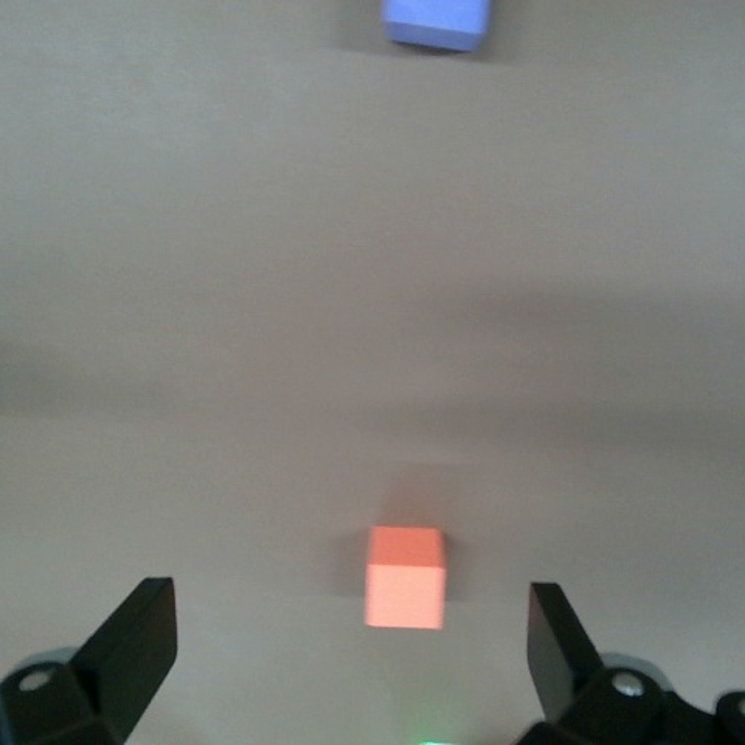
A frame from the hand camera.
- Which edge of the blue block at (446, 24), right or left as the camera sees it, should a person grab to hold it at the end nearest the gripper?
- Left
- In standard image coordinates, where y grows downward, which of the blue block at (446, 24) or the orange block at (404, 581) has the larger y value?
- The orange block
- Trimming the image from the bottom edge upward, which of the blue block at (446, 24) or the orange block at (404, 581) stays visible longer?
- The blue block
